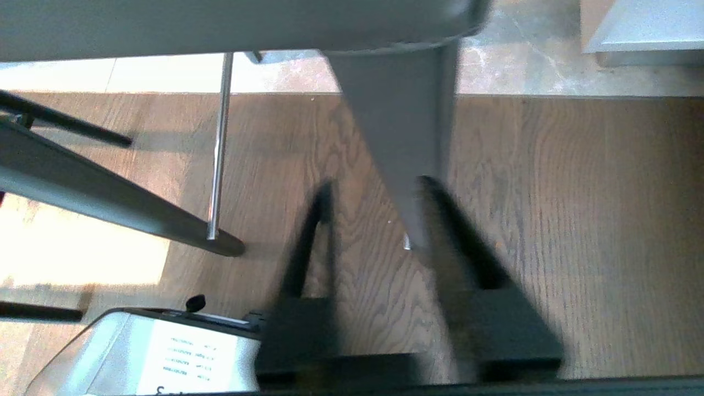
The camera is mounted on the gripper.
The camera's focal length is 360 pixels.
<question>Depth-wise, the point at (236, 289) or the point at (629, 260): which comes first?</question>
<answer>point at (629, 260)</answer>
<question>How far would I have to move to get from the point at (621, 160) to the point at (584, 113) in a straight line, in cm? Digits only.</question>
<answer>9.8</answer>
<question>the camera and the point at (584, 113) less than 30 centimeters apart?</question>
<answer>no</answer>
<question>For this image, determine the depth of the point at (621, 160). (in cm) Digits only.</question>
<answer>56.1</answer>
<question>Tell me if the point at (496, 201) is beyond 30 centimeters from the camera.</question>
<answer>yes</answer>
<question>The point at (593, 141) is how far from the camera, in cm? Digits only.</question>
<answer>57.8</answer>
